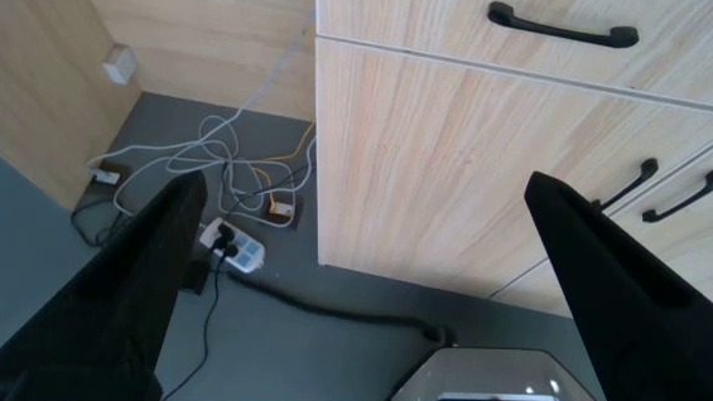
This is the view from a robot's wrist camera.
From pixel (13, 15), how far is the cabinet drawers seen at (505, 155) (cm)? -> 97.7 cm.
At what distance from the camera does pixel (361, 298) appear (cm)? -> 105.5 cm.
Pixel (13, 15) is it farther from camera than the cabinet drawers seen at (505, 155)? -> Yes.
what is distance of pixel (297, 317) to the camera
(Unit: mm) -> 1019 mm.
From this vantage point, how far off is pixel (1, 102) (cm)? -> 84.1 cm.
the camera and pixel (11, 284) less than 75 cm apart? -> No.
